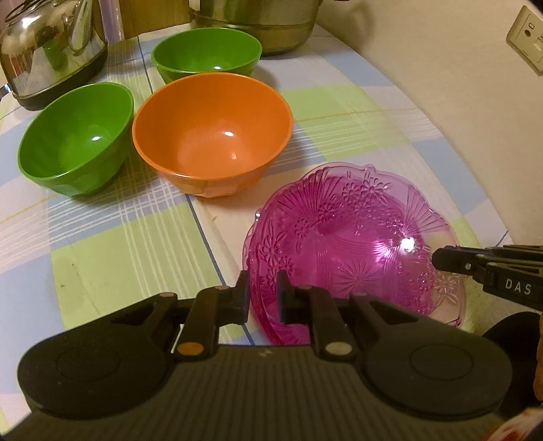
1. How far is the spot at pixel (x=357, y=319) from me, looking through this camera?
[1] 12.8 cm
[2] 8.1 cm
[2]
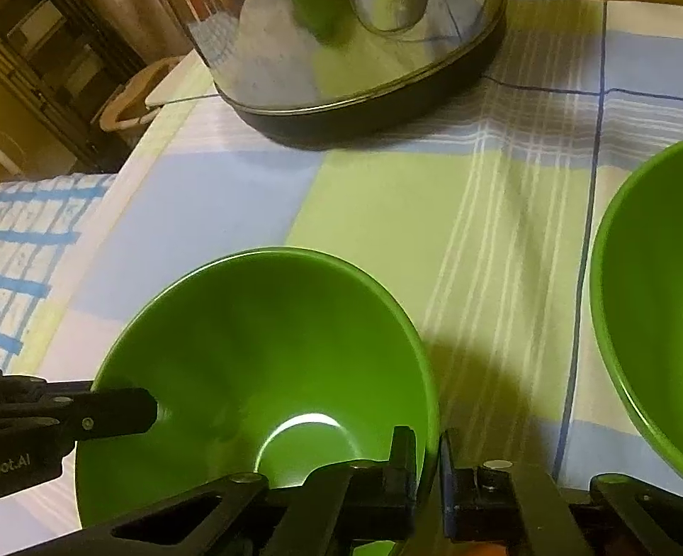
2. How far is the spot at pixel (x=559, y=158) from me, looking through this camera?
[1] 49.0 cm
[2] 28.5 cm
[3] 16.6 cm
[2]
